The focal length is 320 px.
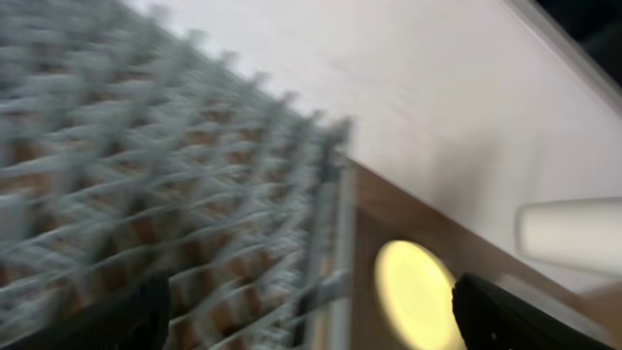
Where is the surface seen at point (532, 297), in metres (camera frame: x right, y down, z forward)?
(0.401, 0.224, 0.572)

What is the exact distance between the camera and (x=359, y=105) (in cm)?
56.2

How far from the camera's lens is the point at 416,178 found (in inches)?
26.22

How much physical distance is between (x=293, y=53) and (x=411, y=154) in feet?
0.970

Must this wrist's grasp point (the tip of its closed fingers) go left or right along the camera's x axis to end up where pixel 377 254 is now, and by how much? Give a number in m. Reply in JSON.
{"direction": "right", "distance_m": 0.107}

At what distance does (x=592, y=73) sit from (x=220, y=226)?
61.0 centimetres

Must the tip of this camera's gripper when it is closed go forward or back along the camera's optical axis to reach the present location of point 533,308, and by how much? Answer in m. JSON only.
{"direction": "back", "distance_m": 0.025}

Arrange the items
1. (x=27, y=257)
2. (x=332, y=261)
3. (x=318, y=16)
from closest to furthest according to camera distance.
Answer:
(x=27, y=257), (x=332, y=261), (x=318, y=16)

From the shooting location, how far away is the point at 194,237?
34.4 centimetres

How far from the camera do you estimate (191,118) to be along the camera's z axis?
17.09 inches

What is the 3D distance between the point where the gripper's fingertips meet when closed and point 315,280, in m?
0.262

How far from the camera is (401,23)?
467mm

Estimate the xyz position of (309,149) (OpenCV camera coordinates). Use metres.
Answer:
(-0.007, -0.044, 0.524)

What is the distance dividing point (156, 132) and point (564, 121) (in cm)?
65.4

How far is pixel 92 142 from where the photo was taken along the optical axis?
0.334 metres

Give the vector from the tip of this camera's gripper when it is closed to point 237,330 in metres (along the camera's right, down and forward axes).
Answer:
(-0.076, 0.123, 0.223)

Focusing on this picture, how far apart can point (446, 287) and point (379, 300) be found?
6.38 inches

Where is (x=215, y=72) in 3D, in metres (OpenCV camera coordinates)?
(-0.161, -0.169, 0.515)

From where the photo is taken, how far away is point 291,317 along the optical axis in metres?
0.351

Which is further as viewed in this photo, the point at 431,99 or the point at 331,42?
the point at 431,99

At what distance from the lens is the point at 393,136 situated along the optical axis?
0.601 metres

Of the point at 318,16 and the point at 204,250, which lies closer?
the point at 204,250

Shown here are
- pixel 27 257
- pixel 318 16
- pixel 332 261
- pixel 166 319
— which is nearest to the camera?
pixel 166 319

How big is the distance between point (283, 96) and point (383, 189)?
0.900ft

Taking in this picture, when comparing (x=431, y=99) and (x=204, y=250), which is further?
(x=431, y=99)

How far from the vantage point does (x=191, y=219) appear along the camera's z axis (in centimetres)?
35.4

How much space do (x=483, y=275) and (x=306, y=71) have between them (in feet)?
1.874
